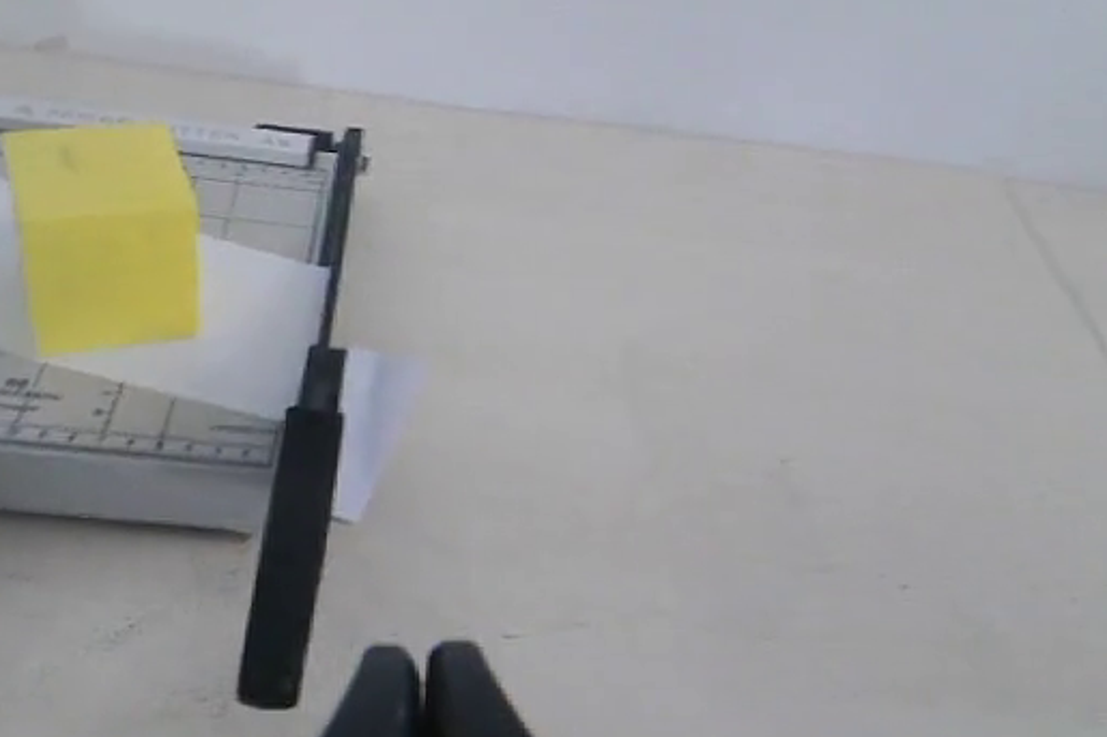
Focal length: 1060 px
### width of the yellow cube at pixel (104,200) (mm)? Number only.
58

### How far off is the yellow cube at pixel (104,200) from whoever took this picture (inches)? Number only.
14.5

